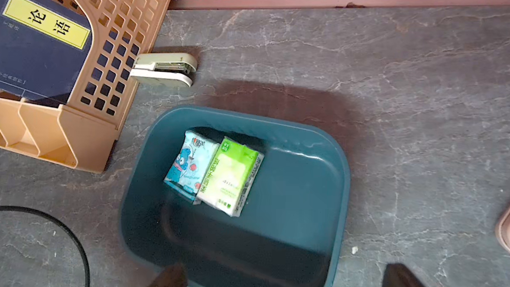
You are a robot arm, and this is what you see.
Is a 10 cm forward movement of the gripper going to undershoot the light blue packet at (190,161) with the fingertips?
Yes
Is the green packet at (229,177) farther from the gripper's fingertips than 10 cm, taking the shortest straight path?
Yes
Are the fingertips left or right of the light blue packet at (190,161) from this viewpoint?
Right
